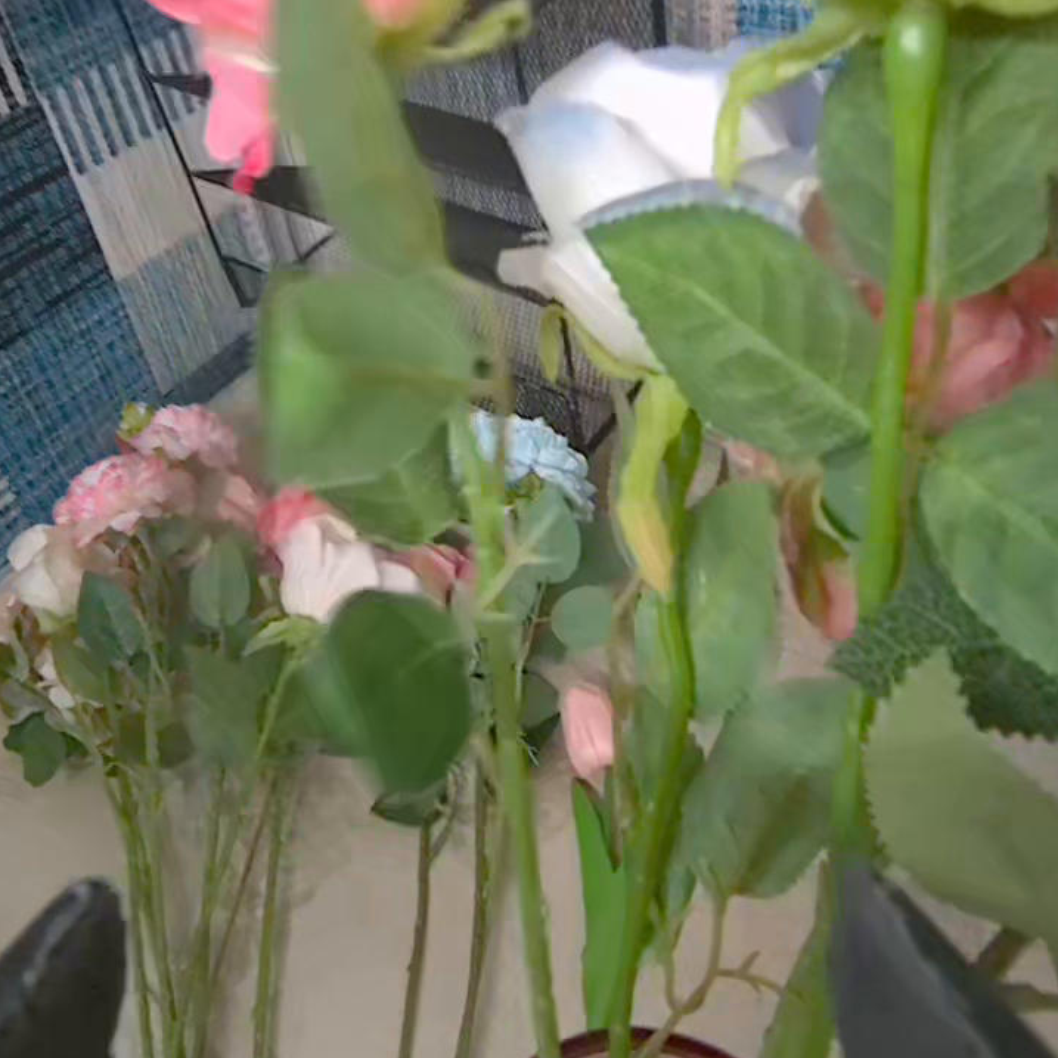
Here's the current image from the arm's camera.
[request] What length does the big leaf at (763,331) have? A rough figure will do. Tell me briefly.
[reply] Looks like 4 cm.
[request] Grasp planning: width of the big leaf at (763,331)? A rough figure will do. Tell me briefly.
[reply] Maybe 3 cm.
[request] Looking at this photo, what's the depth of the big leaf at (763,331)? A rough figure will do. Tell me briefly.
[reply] Approximately 16 cm.
